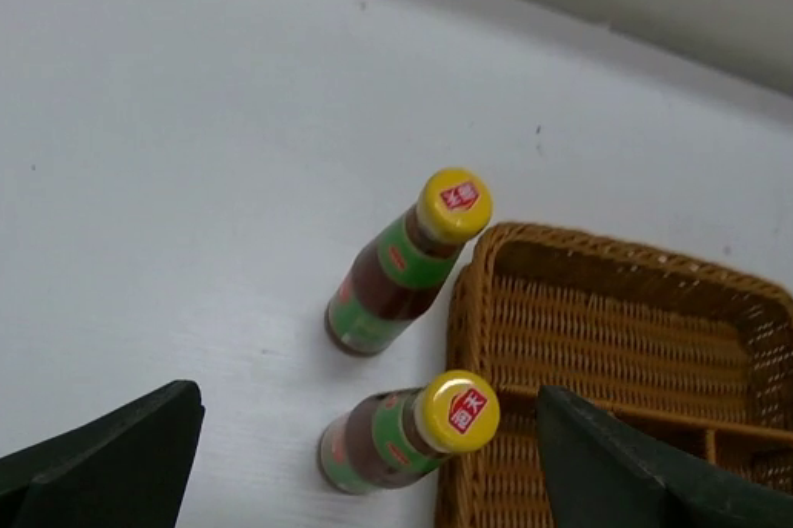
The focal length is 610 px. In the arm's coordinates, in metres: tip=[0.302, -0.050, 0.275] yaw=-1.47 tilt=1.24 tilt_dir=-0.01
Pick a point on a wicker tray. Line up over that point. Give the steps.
Wicker tray: pixel (693, 347)
Where the gripper would land: (254, 486)
Error right in the image ~ 0.356 m
Error up in the image ~ 0.125 m
Image right, in the arm's axes = (cos(yaw), sin(yaw)) = (cos(-1.47), sin(-1.47)) = (0.101, -0.995)
Image up, in the arm's axes = (-sin(yaw), cos(yaw)) = (0.995, 0.101)
Move = error right * image right + error up * image up = 0.356 * (0.101, -0.995) + 0.125 * (0.995, 0.101) = (0.160, -0.342) m
New position = tip + move = (0.302, -0.050) + (0.160, -0.342) = (0.462, -0.392) m
Distance to move = sqrt(0.160**2 + (-0.342)**2) = 0.378 m
Already lined up (within 0.02 m)? 0.378 >= 0.02, so no
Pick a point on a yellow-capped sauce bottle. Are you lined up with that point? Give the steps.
Yellow-capped sauce bottle: pixel (392, 284)
Where the gripper would land: (254, 486)
Error right in the image ~ 0.052 m
Error up in the image ~ 0.096 m
Image right, in the arm's axes = (cos(yaw), sin(yaw)) = (cos(-1.47), sin(-1.47)) = (0.101, -0.995)
Image up, in the arm's axes = (-sin(yaw), cos(yaw)) = (0.995, 0.101)
Move = error right * image right + error up * image up = 0.052 * (0.101, -0.995) + 0.096 * (0.995, 0.101) = (0.101, -0.042) m
New position = tip + move = (0.302, -0.050) + (0.101, -0.042) = (0.403, -0.092) m
Distance to move = sqrt(0.101**2 + (-0.042)**2) = 0.109 m
Lined up (within 0.02 m)? 0.109 >= 0.02, so no
